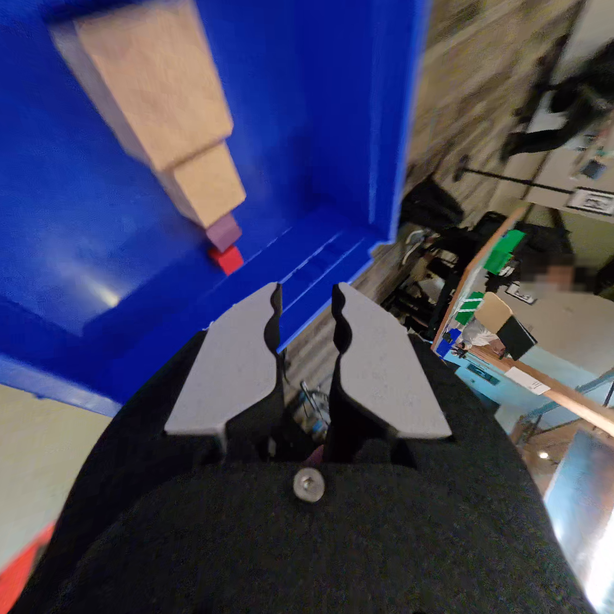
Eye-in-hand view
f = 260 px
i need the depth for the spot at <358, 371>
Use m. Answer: Approx. 0.08 metres.
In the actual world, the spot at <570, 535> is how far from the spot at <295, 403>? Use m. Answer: Approx. 3.09 metres.
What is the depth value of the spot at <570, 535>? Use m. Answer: Approx. 2.60 metres.
